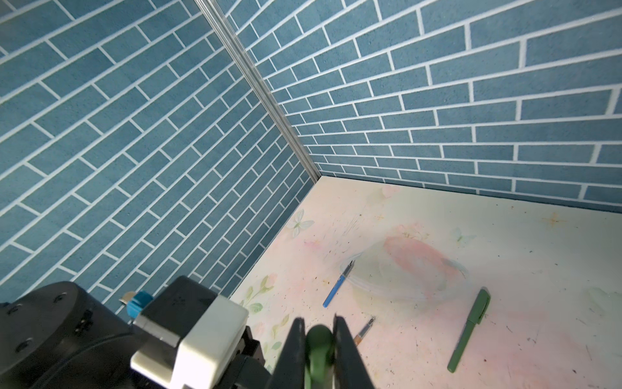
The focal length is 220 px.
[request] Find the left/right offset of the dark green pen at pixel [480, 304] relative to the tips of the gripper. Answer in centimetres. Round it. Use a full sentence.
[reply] Relative to the jaws, the side-to-side position of the dark green pen at pixel [480, 304] is 28 cm right.
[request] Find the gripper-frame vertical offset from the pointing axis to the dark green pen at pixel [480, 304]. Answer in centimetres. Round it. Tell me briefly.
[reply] Move 22 cm down.
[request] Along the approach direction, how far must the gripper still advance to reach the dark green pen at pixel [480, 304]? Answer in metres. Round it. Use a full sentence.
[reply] The gripper's remaining advance to be level with the dark green pen at pixel [480, 304] is 0.19 m.
